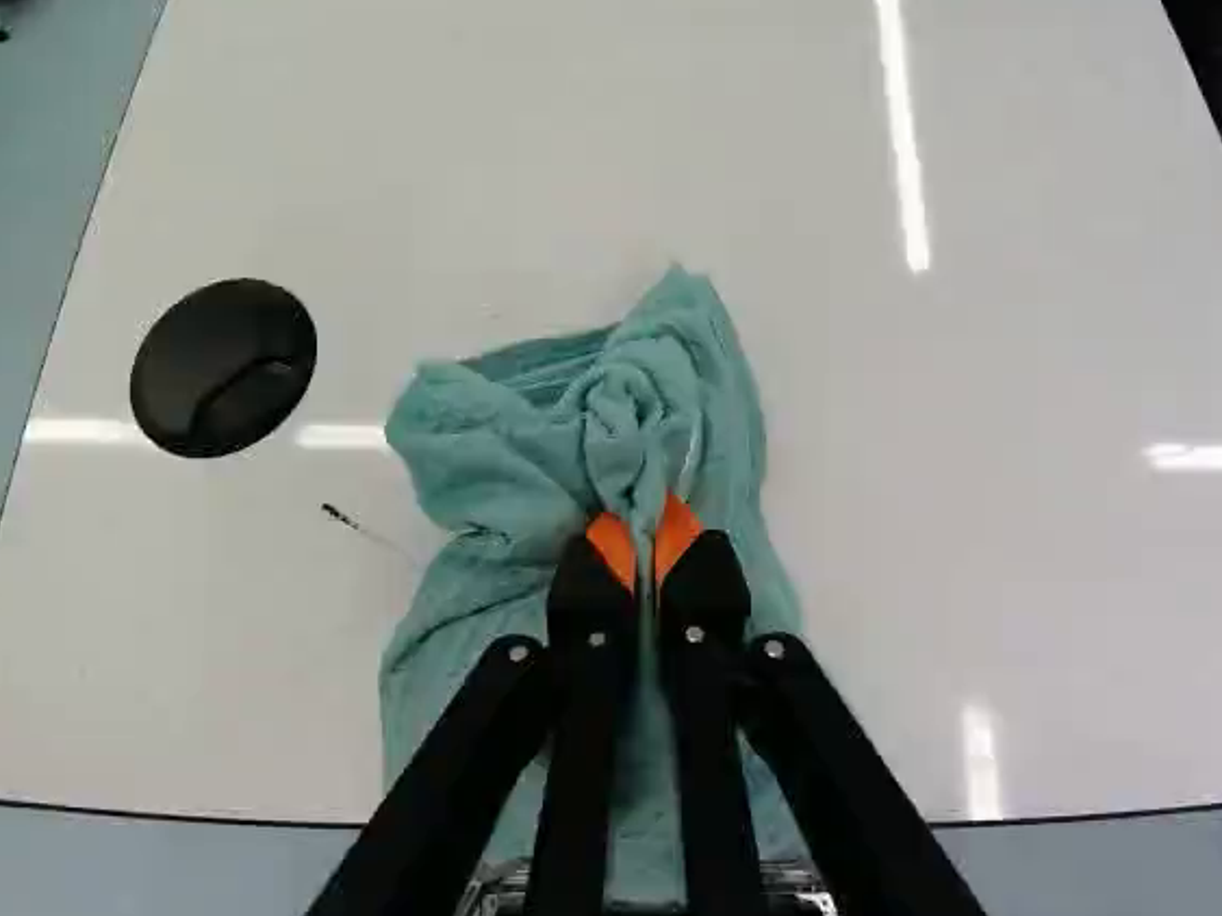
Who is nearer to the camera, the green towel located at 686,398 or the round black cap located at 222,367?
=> The green towel.
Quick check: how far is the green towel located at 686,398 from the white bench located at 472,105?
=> 8.5 inches.
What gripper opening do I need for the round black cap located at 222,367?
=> 3.6 inches.
